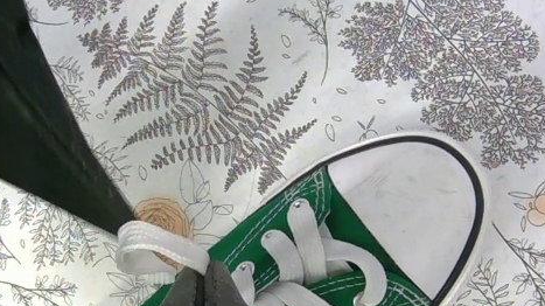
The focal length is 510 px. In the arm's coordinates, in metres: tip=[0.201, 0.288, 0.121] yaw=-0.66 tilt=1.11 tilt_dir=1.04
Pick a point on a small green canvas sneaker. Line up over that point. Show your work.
Small green canvas sneaker: at (349, 255)
Spot straight below the gripper: (264, 295)
Error right in the picture ≈ 0.043 m
Error up in the picture ≈ 0.013 m
Picture right, in the arm's axes = (cos(yaw), sin(yaw)) = (cos(-0.66), sin(-0.66)) = (0.790, -0.613)
Picture up, in the arm's axes = (-sin(yaw), cos(yaw)) = (0.613, 0.790)
Move = error right * picture right + error up * picture up = 0.043 * (0.790, -0.613) + 0.013 * (0.613, 0.790) = (0.042, -0.016) m
Goal = tip + move = (0.201, 0.288) + (0.042, -0.016) = (0.243, 0.272) m
Length of the move = sqrt(0.042^2 + (-0.016)^2) = 0.045 m
Already lined up (within 0.02 m)? 0.045 >= 0.02, so no
